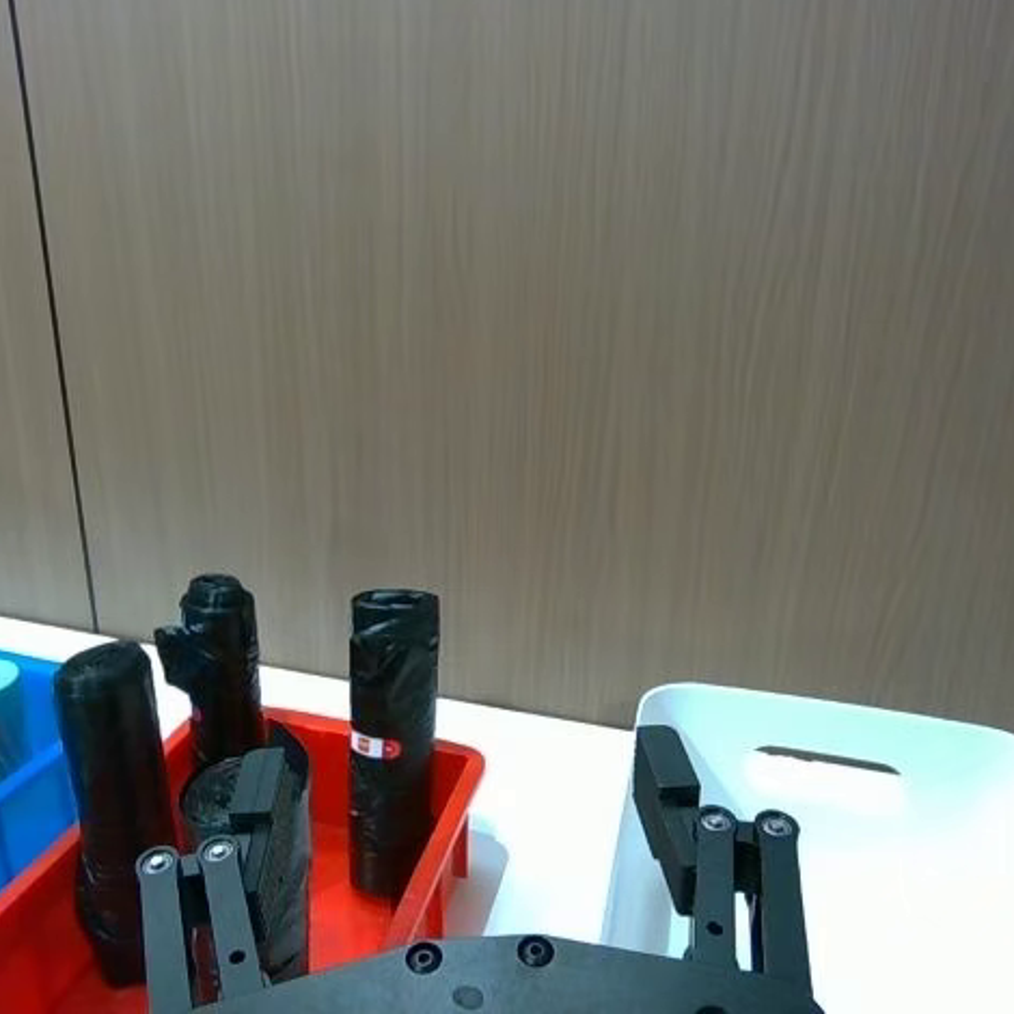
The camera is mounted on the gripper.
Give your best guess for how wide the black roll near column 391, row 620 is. 4 centimetres
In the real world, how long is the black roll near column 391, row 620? 16 centimetres
